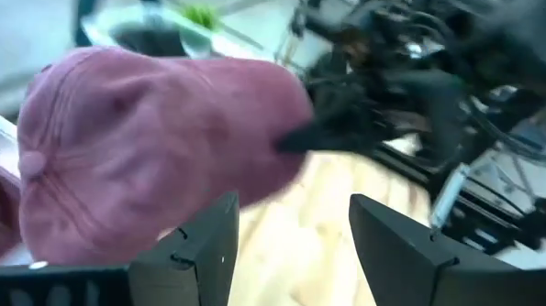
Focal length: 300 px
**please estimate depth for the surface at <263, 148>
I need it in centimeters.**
23.1

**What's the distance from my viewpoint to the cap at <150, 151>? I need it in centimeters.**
18.8

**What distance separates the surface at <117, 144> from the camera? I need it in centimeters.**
18.9

